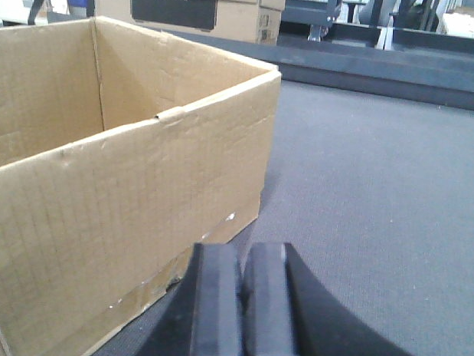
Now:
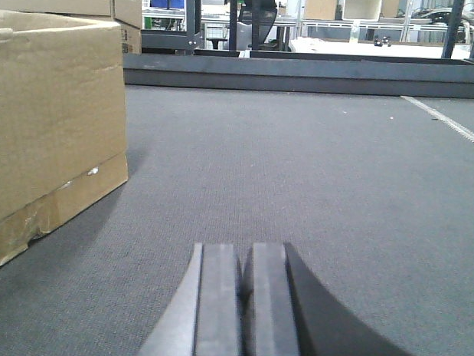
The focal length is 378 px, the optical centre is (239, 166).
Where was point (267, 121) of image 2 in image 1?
[412, 152]
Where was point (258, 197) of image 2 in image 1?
[396, 274]
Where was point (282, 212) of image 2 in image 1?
[425, 304]
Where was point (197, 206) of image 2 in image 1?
[328, 273]
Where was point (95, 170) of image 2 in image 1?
[232, 216]
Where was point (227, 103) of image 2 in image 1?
[365, 114]
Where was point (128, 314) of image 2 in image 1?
out of view
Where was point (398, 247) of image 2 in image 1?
out of view
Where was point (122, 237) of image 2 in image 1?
hidden
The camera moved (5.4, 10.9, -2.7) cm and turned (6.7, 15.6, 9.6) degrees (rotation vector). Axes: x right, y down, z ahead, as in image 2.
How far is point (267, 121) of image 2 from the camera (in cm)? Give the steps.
In image 1: (412, 152)
Lens distortion: small
Without the rotation = (412, 152) rotated by (-6.7, -15.6, -9.6) degrees = (298, 177)
Parallax in y = 177 - 121 = 56 px
Pixels from centre = 177 - 166 = 11 px
Depth = (focal length * move down - pixels from centre * move ahead) / parallax = (378 * 10.9 - 11 * (-2.7)) / 56 = (4120.2 - (-29.7)) / 56 = 4149.9 / 56 = 74.1 cm
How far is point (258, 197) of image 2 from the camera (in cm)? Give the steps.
In image 1: (396, 274)
Lens distortion: small
Without the rotation = (396, 274) rotated by (-6.7, -15.6, -9.6) degrees = (307, 295)
Parallax in y = 295 - 197 = 98 px
Pixels from centre = 295 - 166 = 129 px
Depth = (focal length * move down - pixels from centre * move ahead) / parallax = (378 * 10.9 - 129 * (-2.7)) / 98 = (4120.2 - (-348.3)) / 98 = 4468.5 / 98 = 45.6 cm
